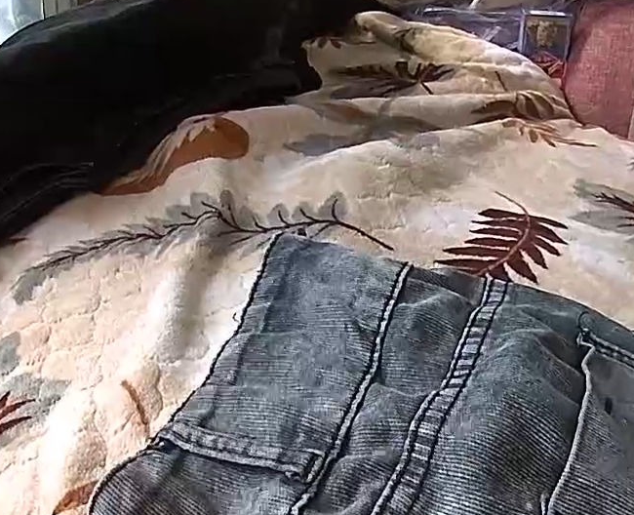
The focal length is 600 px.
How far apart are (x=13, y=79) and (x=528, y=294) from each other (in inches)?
15.06

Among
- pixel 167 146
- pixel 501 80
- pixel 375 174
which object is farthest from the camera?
pixel 501 80

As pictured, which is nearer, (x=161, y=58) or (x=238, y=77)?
(x=161, y=58)

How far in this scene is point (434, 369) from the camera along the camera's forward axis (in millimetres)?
216

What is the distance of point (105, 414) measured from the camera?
0.241m

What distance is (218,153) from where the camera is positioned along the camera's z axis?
0.444 m

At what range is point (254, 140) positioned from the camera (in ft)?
1.545

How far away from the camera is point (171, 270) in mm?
320

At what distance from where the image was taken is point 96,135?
0.453 meters

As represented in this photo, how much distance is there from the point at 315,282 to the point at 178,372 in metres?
0.073

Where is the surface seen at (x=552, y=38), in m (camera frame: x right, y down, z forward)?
(0.267, -0.286, 0.672)

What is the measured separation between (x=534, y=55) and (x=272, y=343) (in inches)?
23.64

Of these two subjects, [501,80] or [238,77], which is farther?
[501,80]

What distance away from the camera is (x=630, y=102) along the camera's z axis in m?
0.625

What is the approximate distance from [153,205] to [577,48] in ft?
1.764

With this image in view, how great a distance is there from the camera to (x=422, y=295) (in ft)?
0.819

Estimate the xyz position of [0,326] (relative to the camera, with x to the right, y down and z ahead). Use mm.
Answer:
(-179, 25, 302)

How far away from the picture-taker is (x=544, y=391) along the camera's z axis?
183 mm

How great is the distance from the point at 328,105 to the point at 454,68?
0.200 metres

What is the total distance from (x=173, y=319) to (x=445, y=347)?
0.134 m

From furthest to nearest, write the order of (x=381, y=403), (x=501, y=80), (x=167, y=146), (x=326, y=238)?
(x=501, y=80)
(x=167, y=146)
(x=326, y=238)
(x=381, y=403)

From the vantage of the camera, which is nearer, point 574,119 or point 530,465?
point 530,465

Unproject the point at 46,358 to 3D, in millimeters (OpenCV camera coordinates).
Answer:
(-137, 41, 277)
